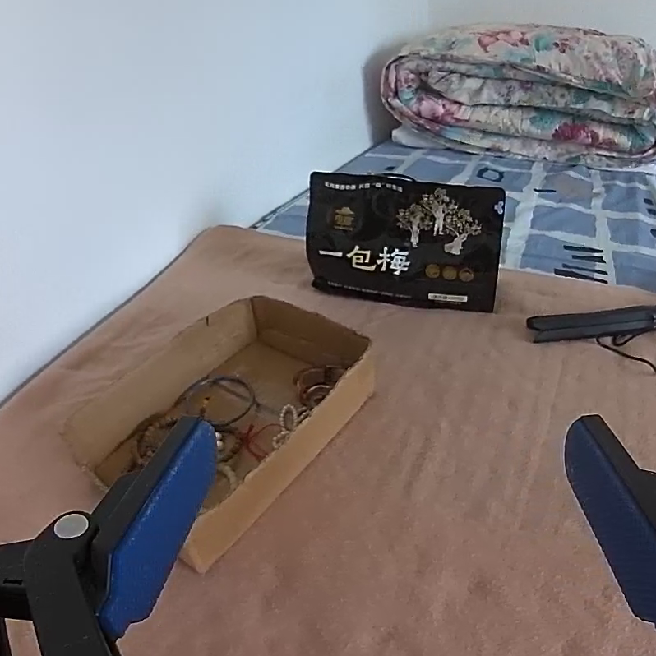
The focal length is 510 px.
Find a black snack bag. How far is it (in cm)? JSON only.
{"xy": [394, 239], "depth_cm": 59.0}
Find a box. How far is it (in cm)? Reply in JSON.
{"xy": [261, 339], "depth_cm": 54.2}
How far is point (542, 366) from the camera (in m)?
0.509
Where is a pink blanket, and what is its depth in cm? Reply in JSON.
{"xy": [422, 629], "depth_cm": 27.6}
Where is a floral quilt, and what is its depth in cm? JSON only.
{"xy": [563, 94], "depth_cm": 107.4}
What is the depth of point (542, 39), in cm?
104.0
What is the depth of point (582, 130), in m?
1.101
